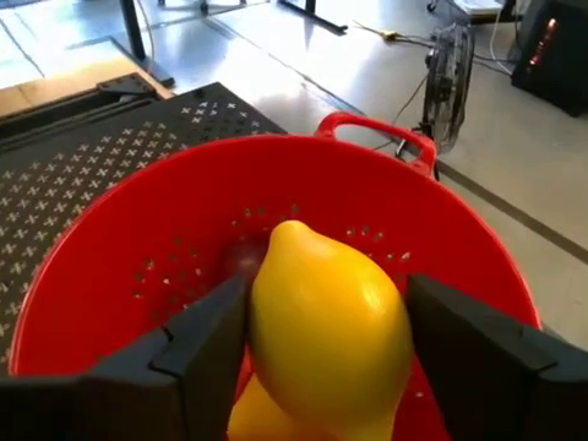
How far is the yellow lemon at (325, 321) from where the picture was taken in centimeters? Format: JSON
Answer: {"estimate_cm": 9.0}
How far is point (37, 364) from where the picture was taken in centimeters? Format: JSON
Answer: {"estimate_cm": 10.7}
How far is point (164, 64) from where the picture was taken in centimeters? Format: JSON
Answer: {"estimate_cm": 233.3}
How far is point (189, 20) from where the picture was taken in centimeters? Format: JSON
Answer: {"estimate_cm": 277.7}
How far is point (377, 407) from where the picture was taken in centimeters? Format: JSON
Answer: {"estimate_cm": 9.2}
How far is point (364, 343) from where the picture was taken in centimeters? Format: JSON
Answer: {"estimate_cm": 8.7}
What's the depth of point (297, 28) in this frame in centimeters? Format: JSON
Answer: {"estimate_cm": 277.0}
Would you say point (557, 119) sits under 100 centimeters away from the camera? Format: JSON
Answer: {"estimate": false}
